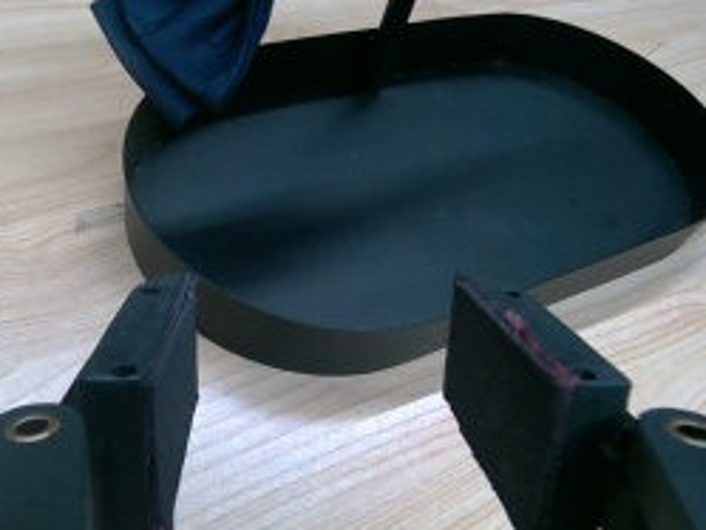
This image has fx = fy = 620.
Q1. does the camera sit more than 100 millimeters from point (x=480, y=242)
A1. Yes.

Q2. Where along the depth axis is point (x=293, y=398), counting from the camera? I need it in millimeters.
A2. 207 millimeters.

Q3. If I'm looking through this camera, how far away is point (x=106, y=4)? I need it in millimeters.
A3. 181 millimeters.

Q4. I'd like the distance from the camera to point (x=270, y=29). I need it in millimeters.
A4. 346 millimeters.

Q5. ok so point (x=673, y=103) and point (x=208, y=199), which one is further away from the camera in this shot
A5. Point (x=673, y=103).

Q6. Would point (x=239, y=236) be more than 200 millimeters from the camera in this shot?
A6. Yes.

